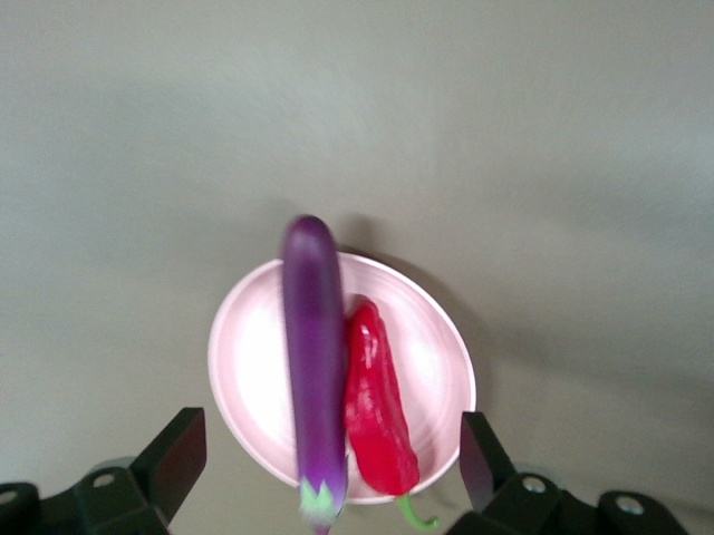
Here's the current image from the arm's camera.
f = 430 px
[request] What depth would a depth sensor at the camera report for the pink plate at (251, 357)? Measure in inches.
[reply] 13.3
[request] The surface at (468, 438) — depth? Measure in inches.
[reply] 5.4
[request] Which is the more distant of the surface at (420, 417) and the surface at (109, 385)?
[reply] surface at (109, 385)
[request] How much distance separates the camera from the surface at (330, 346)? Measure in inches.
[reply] 10.7
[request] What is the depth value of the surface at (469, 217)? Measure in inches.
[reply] 11.1
